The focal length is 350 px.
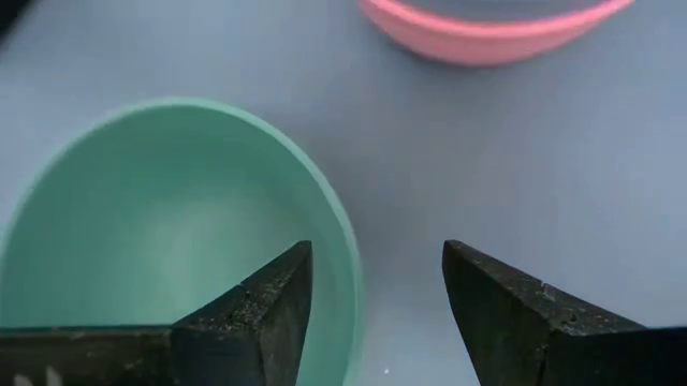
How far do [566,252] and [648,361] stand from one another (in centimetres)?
12.9

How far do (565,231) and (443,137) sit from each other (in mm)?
69

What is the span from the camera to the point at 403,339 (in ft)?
0.541

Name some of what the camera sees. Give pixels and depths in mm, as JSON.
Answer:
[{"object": "green bowl", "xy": [161, 224], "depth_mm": 175}]

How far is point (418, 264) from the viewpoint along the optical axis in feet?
0.546

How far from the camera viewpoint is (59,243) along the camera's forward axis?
0.485ft

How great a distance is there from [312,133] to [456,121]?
2.85 inches

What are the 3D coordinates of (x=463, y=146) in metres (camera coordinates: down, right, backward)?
(-0.024, 0.056, -0.168)

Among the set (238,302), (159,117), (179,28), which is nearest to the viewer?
(238,302)

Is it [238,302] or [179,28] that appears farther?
[179,28]

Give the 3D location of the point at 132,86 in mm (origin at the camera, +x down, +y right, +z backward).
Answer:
(-65, -126, -202)

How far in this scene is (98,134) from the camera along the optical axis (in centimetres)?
14.0

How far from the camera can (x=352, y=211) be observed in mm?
175

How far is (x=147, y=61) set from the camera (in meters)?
0.201

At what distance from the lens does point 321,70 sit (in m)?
0.183

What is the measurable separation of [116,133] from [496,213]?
0.170 meters

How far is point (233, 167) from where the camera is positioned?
0.166 metres

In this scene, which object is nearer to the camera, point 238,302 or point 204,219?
point 238,302
